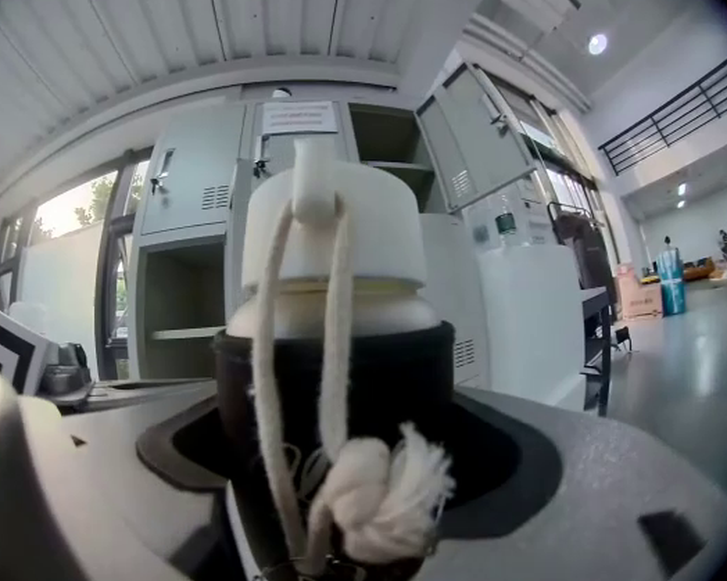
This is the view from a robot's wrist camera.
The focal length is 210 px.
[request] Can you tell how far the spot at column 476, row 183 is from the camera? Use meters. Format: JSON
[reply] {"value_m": 0.480}
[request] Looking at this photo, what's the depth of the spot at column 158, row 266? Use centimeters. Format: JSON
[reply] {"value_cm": 40.1}
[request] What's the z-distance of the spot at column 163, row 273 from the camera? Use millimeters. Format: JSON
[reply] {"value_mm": 417}
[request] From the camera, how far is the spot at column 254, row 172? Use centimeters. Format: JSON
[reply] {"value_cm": 40.6}
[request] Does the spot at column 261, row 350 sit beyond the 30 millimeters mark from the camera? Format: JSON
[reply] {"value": true}
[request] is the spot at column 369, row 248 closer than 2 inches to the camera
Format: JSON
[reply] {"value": false}
